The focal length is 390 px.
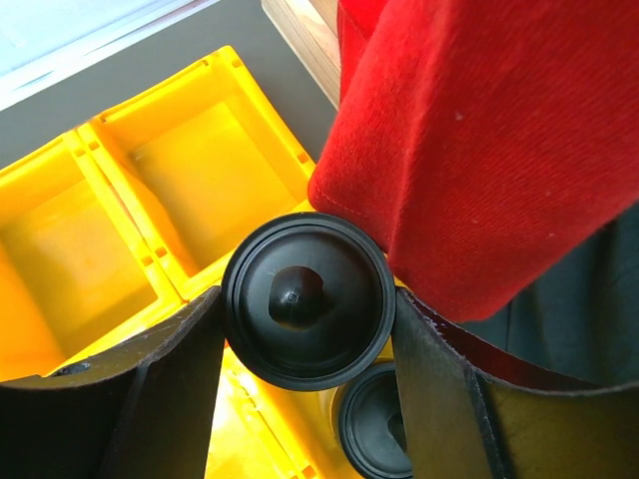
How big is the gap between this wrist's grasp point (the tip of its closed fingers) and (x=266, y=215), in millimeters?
192

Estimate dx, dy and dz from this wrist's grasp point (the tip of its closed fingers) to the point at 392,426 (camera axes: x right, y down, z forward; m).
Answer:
(0.040, 0.071, 0.045)

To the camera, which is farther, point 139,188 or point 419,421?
point 139,188

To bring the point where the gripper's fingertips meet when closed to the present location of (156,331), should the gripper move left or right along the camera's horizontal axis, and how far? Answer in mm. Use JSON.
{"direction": "left", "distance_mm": 38}

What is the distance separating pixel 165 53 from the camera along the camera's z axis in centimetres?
36.7

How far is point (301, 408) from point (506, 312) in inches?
6.25

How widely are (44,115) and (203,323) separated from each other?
34.7 centimetres

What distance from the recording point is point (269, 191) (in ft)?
1.103

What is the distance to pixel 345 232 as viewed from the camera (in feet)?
0.432

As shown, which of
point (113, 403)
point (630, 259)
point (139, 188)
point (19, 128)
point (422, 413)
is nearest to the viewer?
point (113, 403)

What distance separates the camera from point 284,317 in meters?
0.119

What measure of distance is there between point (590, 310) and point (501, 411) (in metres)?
0.171

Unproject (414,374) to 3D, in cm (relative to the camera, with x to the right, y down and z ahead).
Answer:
(2.5, 3.5, 10.2)

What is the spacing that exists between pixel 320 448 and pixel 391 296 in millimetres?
171

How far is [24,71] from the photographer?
387 mm

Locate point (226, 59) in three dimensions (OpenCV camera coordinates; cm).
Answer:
(-6.7, -13.2, 27.9)

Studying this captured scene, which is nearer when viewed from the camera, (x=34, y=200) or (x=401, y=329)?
(x=401, y=329)

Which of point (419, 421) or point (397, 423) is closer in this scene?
point (419, 421)

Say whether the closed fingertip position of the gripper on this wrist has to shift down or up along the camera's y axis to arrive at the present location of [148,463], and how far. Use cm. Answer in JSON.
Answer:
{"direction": "down", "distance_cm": 2.4}

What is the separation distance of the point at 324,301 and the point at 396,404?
101 millimetres

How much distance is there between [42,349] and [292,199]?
220 mm

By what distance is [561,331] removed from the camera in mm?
197

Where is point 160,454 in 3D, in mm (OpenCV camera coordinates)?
(-34, 45, 83)

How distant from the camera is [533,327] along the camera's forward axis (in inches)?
8.97

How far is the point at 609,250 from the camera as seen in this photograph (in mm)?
182

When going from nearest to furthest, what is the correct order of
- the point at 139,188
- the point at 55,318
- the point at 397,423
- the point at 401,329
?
the point at 401,329
the point at 397,423
the point at 139,188
the point at 55,318

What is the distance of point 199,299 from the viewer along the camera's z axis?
0.427 feet
